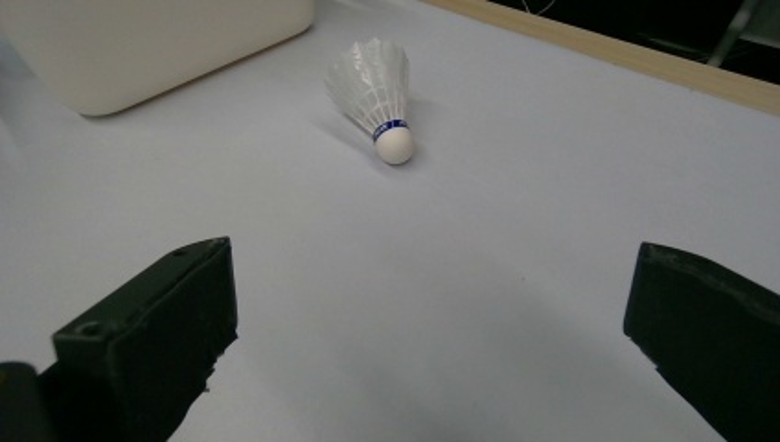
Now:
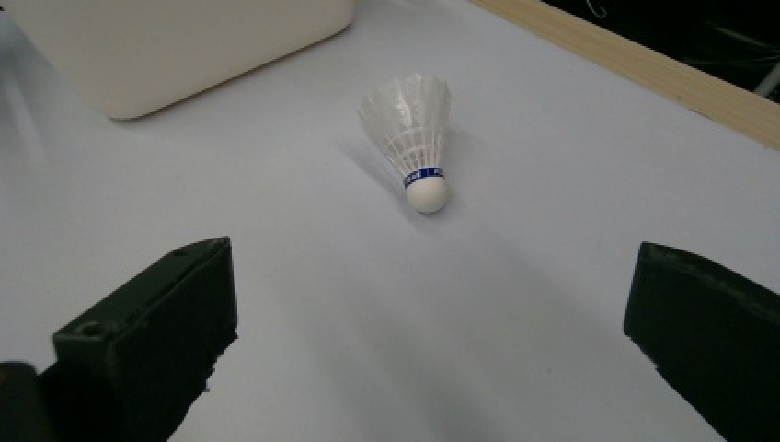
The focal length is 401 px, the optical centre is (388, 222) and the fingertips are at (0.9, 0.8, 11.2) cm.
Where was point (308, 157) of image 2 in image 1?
[281, 132]
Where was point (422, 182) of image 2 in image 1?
[389, 133]
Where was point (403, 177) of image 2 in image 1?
[372, 134]
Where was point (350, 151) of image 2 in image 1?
[321, 124]
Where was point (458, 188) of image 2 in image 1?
[425, 144]
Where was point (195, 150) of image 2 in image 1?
[171, 136]
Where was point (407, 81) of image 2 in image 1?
[367, 46]
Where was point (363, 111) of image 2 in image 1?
[329, 79]
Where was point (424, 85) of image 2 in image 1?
[382, 49]
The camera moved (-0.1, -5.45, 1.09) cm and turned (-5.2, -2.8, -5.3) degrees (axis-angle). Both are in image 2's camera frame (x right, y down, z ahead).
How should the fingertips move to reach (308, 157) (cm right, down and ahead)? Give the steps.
Match in image 1: (281, 132)
Lens distortion: small
Corrected for the turn = (281, 132) rotated by (5.2, 2.8, 5.3) degrees = (310, 85)
Disparity in y = 85 - 157 = -72 px
Pixels from centre = 85 - 222 = -137 px
Depth = (focal length * move down - pixels from centre * move ahead) / disparity = (401 * (-5.45) - (-137) * 1.09) / (-72) = (-2185.45 - (-149.33)) / (-72) = -2036.12 / (-72) = 28.3 cm
Right of the camera = (x - centre x) * depth / focal length = (308 - 388) * 28.3 / 401 = -5.6 cm
Down from the camera = (y - centre y) * depth / focal length = (157 - 222) * 28.3 / 401 = -4.6 cm
Offset = (right, down, depth) - fingertips = (-5.6, -4.6, 28.3) - (0.9, 0.8, 11.2) = (-6.5, -5.4, 17.1) cm
If I closed now, would that point be between the fingertips? no
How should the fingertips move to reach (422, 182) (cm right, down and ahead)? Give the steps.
Match in image 1: (389, 133)
Lens distortion: small
Corrected for the turn = (389, 133) rotated by (5.2, 2.8, 5.3) degrees = (419, 95)
Disparity in y = 95 - 182 = -87 px
Pixels from centre = 95 - 222 = -127 px
Depth = (focal length * move down - pixels from centre * move ahead) / disparity = (401 * (-5.45) - (-127) * 1.09) / (-87) = (-2185.45 - (-138.43)) / (-87) = -2047.02 / (-87) = 23.5 cm
Right of the camera = (x - centre x) * depth / focal length = (422 - 388) * 23.5 / 401 = 2.0 cm
Down from the camera = (y - centre y) * depth / focal length = (182 - 222) * 23.5 / 401 = -2.3 cm
Offset = (right, down, depth) - fingertips = (2.0, -2.3, 23.5) - (0.9, 0.8, 11.2) = (1.1, -3.1, 12.3) cm
If I closed now, would that point be between the fingertips? no
